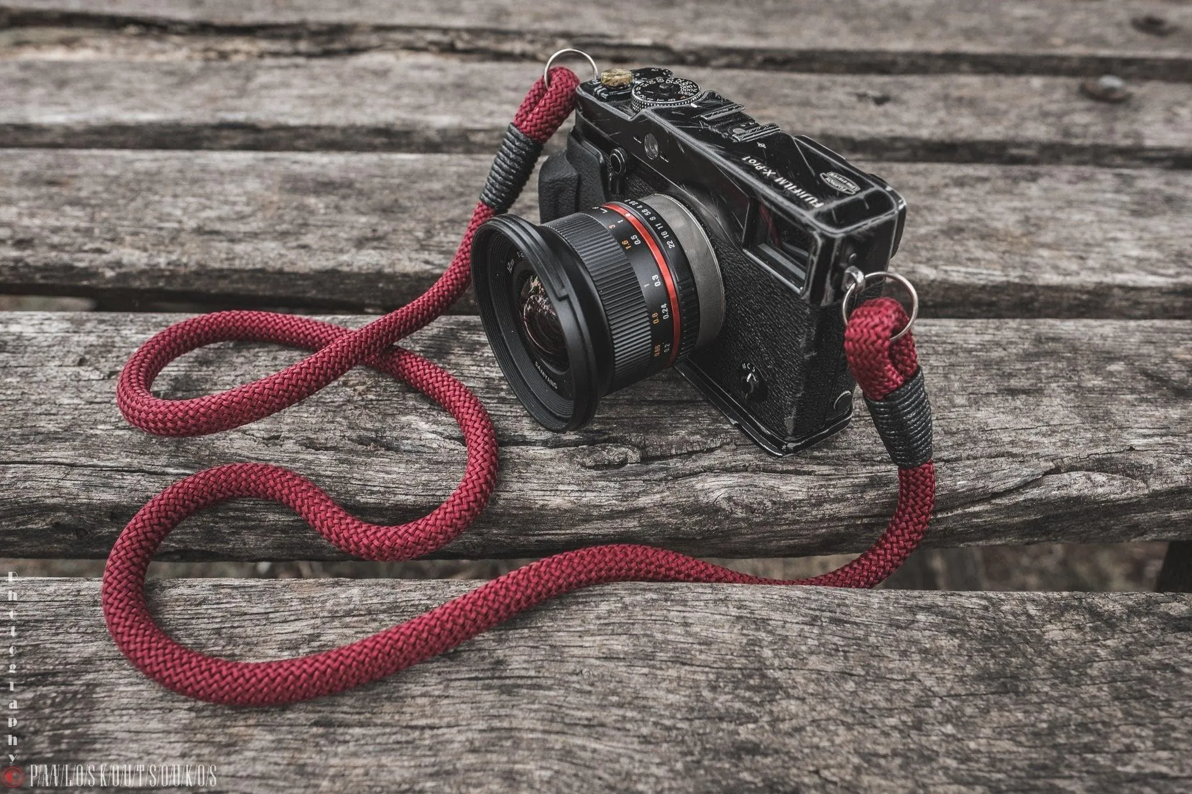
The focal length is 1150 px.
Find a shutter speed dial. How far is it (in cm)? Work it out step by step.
Location: (663, 92)
Edges: (630, 94), (699, 89)
Size in the image = √((699 - 630)² + (94 - 89)²) = 69 px
Actual size ≈ 2.2 cm
Depth = focal length · actual size / size in the image = 1150 · 2.2 / 69 = 36.7 cm
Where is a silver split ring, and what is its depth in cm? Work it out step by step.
Location: (882, 275)
Edges: (845, 289), (918, 303)
Size in the image = √((918 - 845)² + (303 - 289)²) = 74 px
Actual size ≈ 2.0 cm
Depth = focal length · actual size / size in the image = 1150 · 2.0 / 74 = 31.1 cm
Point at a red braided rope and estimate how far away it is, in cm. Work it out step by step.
Location: (430, 526)
Edges: (127, 526), (913, 371)
Size in the image = √((913 - 127)² + (526 - 371)²) = 801 px
Actual size ≈ 22.7 cm
Depth = focal length · actual size / size in the image = 1150 · 22.7 / 801 = 32.6 cm
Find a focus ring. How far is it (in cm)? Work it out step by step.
Location: (612, 294)
Edges: (581, 213), (642, 375)
Size in the image = √((642 - 581)² + (375 - 213)²) = 173 px
Actual size ≈ 5.1 cm
Depth = focal length · actual size / size in the image = 1150 · 5.1 / 173 = 33.9 cm
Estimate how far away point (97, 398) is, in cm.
36.4
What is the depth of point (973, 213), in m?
0.450
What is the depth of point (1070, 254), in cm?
43.1
